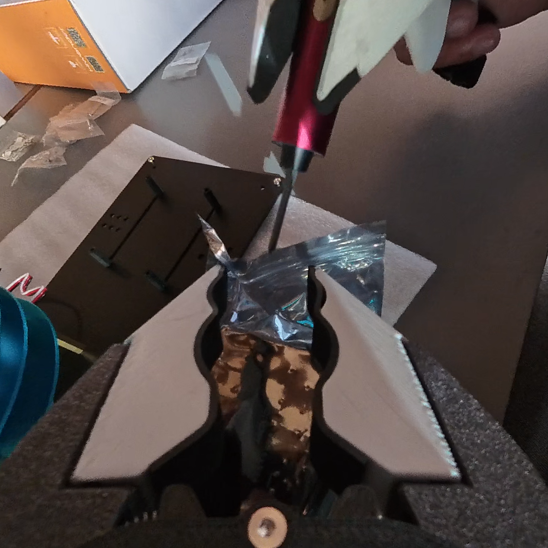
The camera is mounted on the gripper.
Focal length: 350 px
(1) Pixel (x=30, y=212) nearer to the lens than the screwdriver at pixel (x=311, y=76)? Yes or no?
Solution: no
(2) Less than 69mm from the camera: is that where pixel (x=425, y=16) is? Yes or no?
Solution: no
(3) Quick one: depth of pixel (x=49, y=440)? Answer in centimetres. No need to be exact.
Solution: approx. 7cm
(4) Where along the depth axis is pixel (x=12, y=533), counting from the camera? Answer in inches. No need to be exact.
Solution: approx. 2in
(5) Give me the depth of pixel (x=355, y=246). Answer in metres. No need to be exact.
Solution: approx. 0.19m
